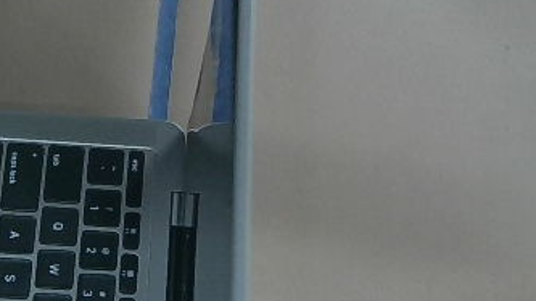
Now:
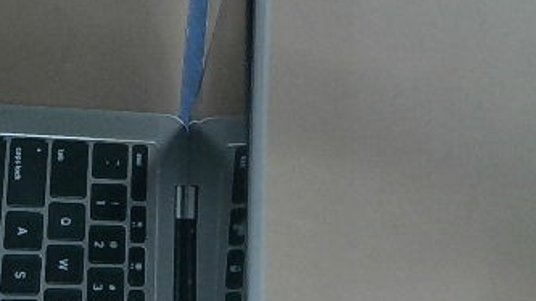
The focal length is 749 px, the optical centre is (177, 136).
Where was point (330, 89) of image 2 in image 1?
[291, 165]
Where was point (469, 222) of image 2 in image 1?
[428, 297]
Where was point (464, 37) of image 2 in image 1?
[424, 112]
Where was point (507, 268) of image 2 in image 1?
out of view
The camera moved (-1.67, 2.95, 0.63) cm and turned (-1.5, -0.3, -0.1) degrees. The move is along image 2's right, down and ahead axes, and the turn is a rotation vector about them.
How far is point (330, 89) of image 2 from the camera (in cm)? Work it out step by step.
Match in image 1: (291, 165)
Lens distortion: small
Corrected for the turn = (291, 165) rotated by (1.5, 0.3, 0.1) degrees = (295, 146)
Parallax in y = 146 - 89 = 57 px
Pixels from centre = 146 - 136 = 10 px
Depth = (focal length * move down - pixels from centre * move ahead) / parallax = (749 * 2.95 - 10 * 0.63) / 57 = (2209.55 - 6.3) / 57 = 2203.25 / 57 = 38.7 cm
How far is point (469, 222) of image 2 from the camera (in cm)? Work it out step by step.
Match in image 1: (428, 297)
Lens distortion: small
Corrected for the turn = (428, 297) rotated by (1.5, 0.3, 0.1) degrees = (431, 277)
Parallax in y = 277 - 222 = 55 px
Pixels from centre = 277 - 136 = 141 px
Depth = (focal length * move down - pixels from centre * move ahead) / parallax = (749 * 2.95 - 141 * 0.63) / 55 = (2209.55 - 88.83) / 55 = 2120.72 / 55 = 38.6 cm
